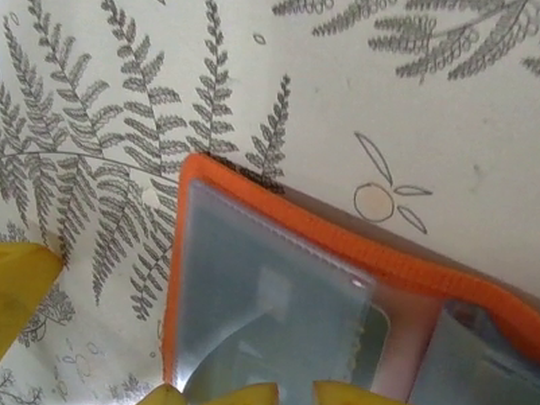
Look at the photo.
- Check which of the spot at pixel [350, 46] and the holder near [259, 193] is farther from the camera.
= holder near [259, 193]
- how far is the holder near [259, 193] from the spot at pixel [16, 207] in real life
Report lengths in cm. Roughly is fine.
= 12
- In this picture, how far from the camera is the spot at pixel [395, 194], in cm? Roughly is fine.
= 10
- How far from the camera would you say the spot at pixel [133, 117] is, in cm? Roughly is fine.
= 14
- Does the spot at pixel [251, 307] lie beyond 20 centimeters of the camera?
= No.
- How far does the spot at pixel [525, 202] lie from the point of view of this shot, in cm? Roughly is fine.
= 8
